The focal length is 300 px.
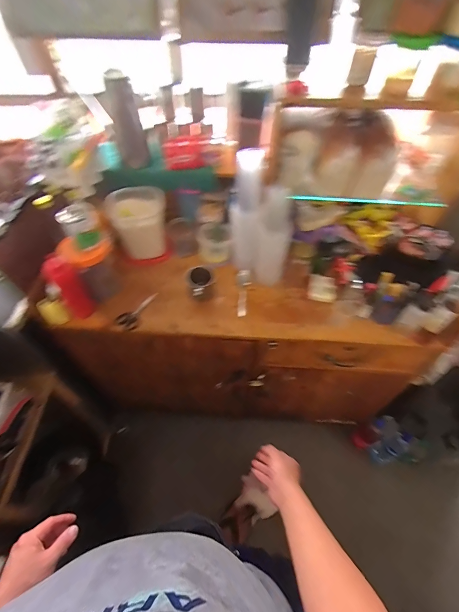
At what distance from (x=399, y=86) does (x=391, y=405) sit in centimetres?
115.3

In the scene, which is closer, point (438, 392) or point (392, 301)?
point (392, 301)

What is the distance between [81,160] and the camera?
0.828 m

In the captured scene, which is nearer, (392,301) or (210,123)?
(392,301)

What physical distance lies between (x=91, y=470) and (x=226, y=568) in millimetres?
798

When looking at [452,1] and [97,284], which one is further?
[97,284]

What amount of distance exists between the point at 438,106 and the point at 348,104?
0.187 metres

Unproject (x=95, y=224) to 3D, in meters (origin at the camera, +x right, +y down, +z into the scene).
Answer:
(-0.360, -0.219, 0.816)

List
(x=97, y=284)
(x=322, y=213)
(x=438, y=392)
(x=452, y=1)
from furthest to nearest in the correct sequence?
1. (x=438, y=392)
2. (x=322, y=213)
3. (x=97, y=284)
4. (x=452, y=1)

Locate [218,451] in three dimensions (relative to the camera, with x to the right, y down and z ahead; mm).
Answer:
(-40, 529, 1106)

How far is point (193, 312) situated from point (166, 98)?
2.144 feet

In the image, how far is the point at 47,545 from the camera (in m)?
0.494

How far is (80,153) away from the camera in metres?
0.818

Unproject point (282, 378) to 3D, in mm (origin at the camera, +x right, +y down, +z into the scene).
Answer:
(193, 267, 1120)

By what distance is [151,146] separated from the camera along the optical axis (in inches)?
39.84

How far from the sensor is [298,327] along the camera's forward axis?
0.876m

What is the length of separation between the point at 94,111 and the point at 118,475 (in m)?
1.175

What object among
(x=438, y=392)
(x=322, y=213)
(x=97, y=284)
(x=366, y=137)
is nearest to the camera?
(x=366, y=137)

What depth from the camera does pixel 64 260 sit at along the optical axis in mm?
770

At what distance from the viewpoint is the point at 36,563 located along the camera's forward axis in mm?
466

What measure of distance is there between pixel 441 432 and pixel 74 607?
131.8cm

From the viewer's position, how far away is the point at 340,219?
982 mm

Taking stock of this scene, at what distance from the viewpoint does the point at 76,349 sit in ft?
3.036
